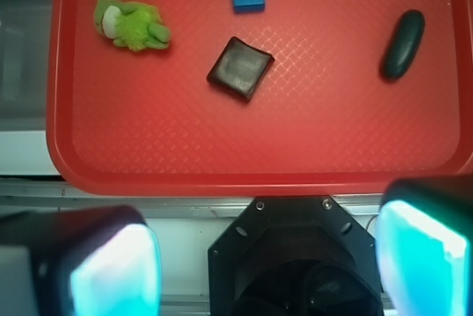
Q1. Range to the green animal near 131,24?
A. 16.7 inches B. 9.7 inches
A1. B

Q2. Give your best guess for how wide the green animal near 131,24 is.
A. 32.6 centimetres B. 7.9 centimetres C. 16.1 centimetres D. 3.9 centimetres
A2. D

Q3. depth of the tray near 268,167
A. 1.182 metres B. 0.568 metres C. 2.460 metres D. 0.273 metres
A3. D

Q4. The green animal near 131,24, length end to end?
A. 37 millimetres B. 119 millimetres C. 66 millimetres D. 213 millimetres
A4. C

